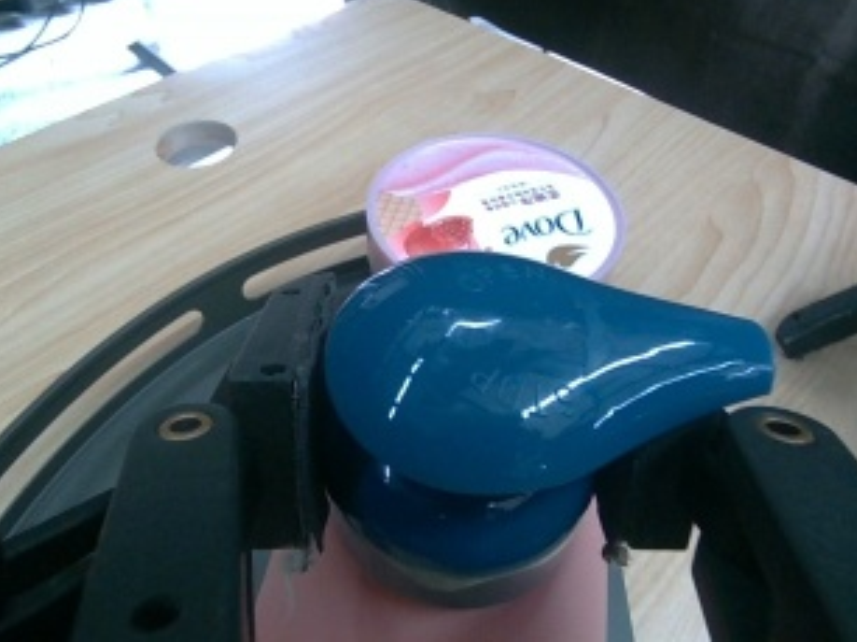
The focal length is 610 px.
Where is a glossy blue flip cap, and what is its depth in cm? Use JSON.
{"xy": [513, 368], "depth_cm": 7.6}
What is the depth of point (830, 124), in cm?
104.2
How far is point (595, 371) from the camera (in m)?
0.075
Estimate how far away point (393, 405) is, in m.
0.075
